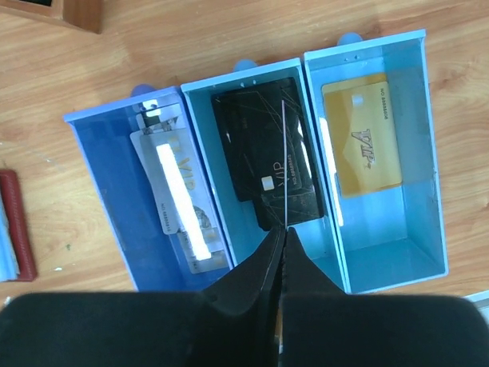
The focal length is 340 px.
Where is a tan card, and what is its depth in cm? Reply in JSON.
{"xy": [358, 107], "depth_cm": 28.1}
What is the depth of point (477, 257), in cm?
32.4
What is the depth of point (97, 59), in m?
0.273
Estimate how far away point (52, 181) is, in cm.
29.7
